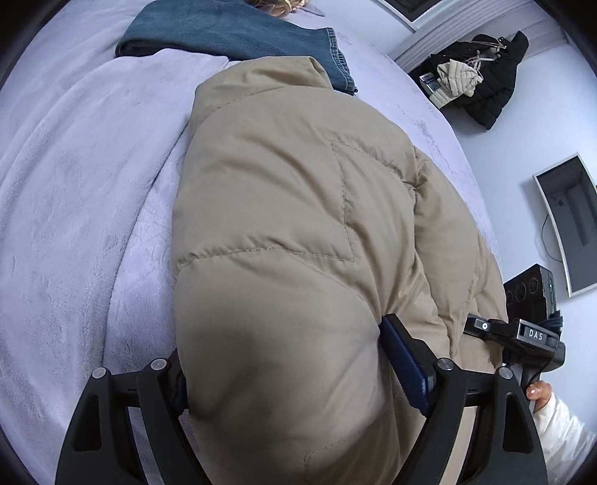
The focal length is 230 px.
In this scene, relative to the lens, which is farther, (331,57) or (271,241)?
(331,57)

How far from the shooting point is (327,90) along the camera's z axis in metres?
0.11

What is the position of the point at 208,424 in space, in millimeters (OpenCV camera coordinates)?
(-34, 62, 63)

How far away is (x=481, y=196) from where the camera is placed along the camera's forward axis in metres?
0.63

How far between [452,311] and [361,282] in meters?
0.07

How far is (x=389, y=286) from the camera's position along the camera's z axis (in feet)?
0.30

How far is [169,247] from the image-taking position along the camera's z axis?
14.8 cm

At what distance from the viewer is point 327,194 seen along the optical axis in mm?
87

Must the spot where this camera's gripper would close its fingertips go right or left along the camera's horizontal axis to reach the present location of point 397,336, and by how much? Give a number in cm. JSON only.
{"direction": "right", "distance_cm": 3.9}

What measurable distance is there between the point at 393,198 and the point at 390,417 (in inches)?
4.03

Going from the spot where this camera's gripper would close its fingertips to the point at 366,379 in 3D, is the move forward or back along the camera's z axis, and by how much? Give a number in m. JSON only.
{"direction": "back", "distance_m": 0.054}

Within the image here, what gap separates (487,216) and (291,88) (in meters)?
0.82

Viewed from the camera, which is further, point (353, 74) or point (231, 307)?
point (353, 74)

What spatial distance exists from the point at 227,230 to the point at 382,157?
3.33 inches

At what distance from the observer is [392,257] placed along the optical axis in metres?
0.09

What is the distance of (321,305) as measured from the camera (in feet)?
0.24

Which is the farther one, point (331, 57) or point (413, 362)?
point (331, 57)

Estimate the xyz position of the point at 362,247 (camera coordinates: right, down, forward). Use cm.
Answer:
(2.4, -0.3, 8.8)

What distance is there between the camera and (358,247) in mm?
86

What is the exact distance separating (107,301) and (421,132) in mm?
779

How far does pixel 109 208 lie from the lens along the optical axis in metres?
0.12

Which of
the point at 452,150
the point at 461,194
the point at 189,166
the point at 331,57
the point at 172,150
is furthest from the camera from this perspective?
the point at 452,150

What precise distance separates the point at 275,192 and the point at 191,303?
2.00 inches

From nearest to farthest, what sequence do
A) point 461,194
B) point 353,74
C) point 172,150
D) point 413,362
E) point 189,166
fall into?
point 413,362, point 189,166, point 172,150, point 353,74, point 461,194

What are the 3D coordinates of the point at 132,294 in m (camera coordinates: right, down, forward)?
(-0.110, 0.026, 0.122)

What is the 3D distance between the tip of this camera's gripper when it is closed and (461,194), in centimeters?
66.7

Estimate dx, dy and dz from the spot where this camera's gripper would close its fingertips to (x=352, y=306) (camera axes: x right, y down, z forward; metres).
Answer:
(0.019, -0.016, -0.051)
